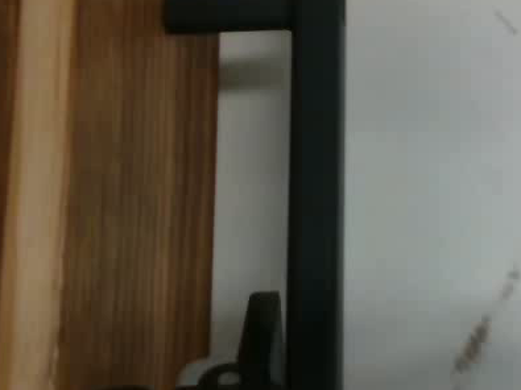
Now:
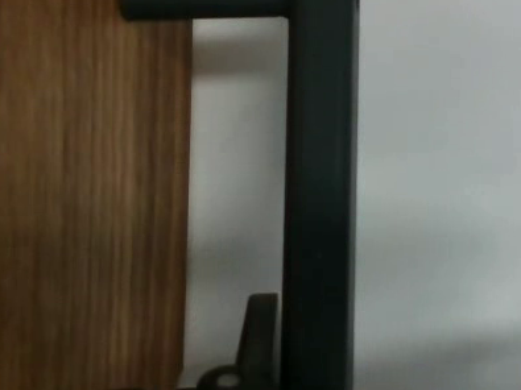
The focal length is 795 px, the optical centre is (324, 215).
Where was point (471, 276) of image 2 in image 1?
out of view
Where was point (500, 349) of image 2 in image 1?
out of view
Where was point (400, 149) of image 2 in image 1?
out of view
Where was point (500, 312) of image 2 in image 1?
out of view
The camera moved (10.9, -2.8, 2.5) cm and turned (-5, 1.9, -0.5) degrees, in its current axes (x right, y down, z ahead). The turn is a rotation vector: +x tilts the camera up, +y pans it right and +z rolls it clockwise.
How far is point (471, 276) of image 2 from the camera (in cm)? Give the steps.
Same point in image 1: out of view, so can't triangulate
Depth ~ 22.5 cm
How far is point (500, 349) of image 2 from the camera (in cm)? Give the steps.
Same point in image 1: out of view, so can't triangulate
Depth ~ 22.2 cm
